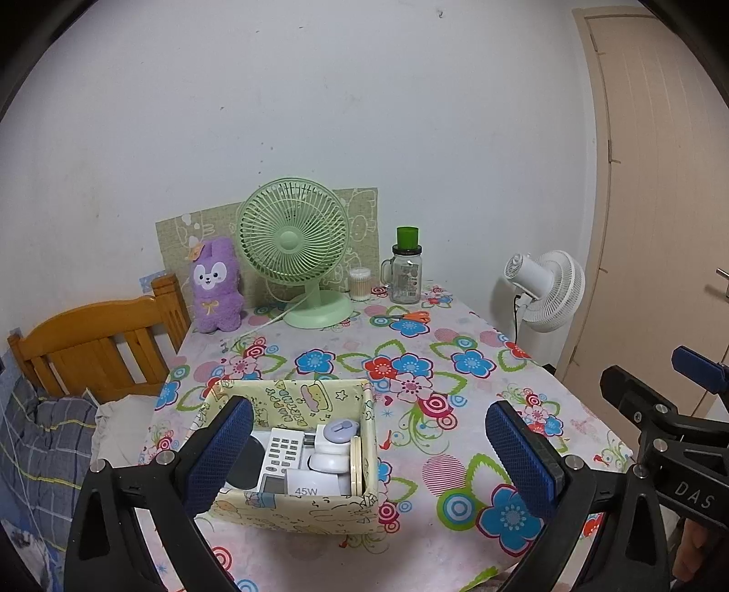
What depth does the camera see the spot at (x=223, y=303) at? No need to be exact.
It's roughly 23 inches from the lens.
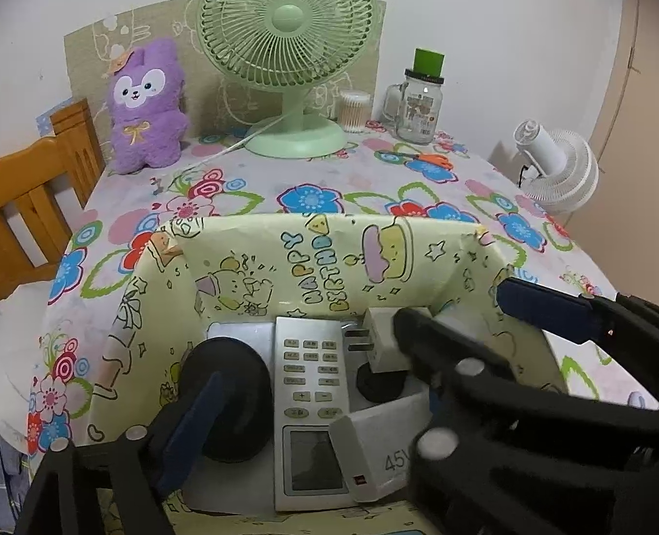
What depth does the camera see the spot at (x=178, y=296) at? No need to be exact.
It's roughly 6 inches from the lens.
